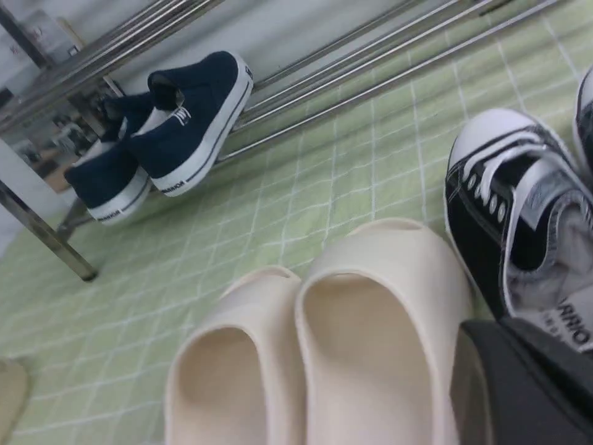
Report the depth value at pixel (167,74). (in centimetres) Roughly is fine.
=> 67 cm
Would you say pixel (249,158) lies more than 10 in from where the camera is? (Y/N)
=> Y
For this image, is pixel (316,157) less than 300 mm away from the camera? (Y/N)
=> N
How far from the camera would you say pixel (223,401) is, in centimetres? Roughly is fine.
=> 41 cm
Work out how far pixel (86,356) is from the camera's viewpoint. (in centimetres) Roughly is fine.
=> 59 cm
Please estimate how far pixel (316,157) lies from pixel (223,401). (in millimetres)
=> 310 mm
